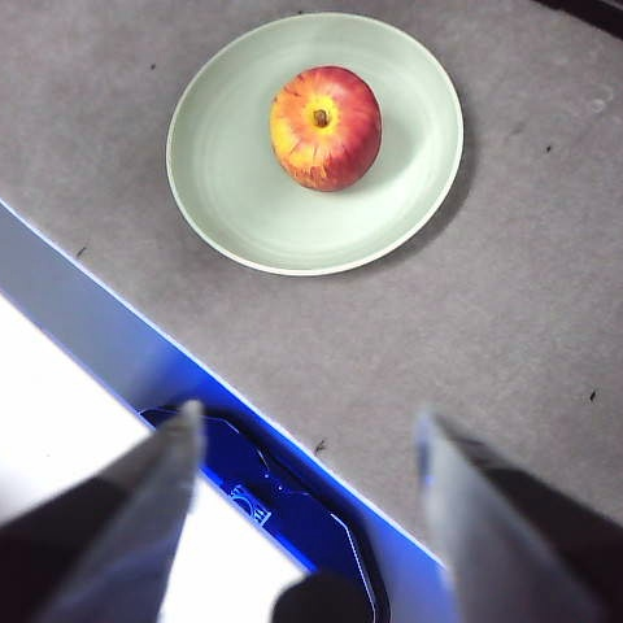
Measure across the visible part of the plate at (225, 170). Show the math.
True size: about 20.0 cm
Edge pixels: (166, 144), (462, 144)
Size in pixels = 462 - 166 = 296 px
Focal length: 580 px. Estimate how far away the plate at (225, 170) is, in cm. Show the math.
Distance = focal length * true size / size in pixels = 580 * 20.0 / 296 = 39.2 cm
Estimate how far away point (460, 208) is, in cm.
39.0
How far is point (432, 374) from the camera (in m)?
0.359
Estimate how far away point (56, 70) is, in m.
0.471
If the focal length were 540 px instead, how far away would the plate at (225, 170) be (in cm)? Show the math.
Distance = focal length * true size / size in pixels = 540 * 20.0 / 296 = 36.5 cm
